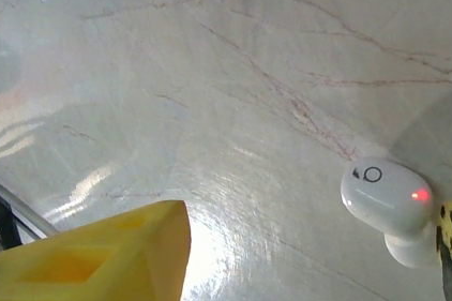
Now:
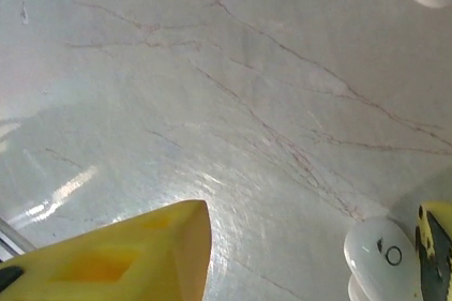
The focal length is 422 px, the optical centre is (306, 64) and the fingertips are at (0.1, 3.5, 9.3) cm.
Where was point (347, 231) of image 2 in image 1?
[344, 172]
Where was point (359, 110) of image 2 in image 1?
[353, 47]
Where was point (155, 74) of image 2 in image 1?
[162, 35]
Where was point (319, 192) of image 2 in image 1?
[318, 137]
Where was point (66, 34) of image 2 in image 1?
[81, 6]
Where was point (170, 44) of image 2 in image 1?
[175, 3]
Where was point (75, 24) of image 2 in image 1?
out of view
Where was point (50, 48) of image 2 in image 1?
[67, 23]
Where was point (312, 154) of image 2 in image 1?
[310, 99]
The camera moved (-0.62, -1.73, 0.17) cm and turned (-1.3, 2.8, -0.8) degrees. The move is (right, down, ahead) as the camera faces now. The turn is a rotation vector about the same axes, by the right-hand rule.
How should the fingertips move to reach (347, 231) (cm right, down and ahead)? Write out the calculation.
Match in image 1: (344, 172)
Lens distortion: small
Corrected for the turn = (344, 172) rotated by (1.3, -2.8, 0.8) degrees = (322, 162)
Shift in y = 162 − 231 = -69 px
Pixels from centre = 162 − 64 = 98 px
Depth = (focal length × move down − pixels from centre × move ahead) ÷ shift = (422 × (-1.73) − 98 × 0.17) ÷ (-69) = (-730.06 − 16.66) ÷ (-69) = -746.72 ÷ (-69) = 10.8 cm
Right of the camera = (x − centre x) × depth ÷ focal length = (347 − 306) × 10.8 ÷ 422 = 1.0 cm
Down from the camera = (y − centre y) × depth ÷ focal length = (231 − 64) × 10.8 ÷ 422 = 4.3 cm
From the fingertips = (right, down, depth) − fingertips = (1.0, 4.3, 10.8) − (0.1, 3.5, 9.3) = (0.9, 0.8, 1.5) cm
Between the fingers? maybe
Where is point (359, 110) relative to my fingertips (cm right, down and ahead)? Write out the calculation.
Match in image 1: (353, 47)
Lens distortion: small
Corrected for the turn = (353, 47) rotated by (1.3, -2.8, 0.8) degrees = (333, 38)
Shift in y = 38 − 110 = -72 px
Pixels from centre = 38 − 64 = -26 px
Depth = (focal length × move down − pixels from centre × move ahead) ÷ shift = (422 × (-1.73) − (-26) × 0.17) ÷ (-72) = (-730.06 − (-4.42)) ÷ (-72) = -725.64 ÷ (-72) = 10.1 cm
Right of the camera = (x − centre x) × depth ÷ focal length = (359 − 306) × 10.1 ÷ 422 = 1.3 cm
Down from the camera = (y − centre y) × depth ÷ focal length = (110 − 64) × 10.1 ÷ 422 = 1.1 cm
From the fingertips = (right, down, depth) − fingertips = (1.3, 1.1, 10.1) − (0.1, 3.5, 9.3) = (1.2, -2.4, 0.8) cm
Between the fingers? no
